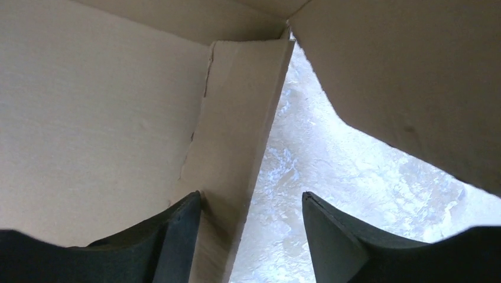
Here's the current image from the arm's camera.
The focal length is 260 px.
Q1. How far must I push the gripper forward so the fingertips line up with the brown cardboard box @ (113, 94) in centimeters?
A1. 6.3

Q2. You're trying to reach the brown cardboard box @ (113, 94). Move left or right?
A2. left

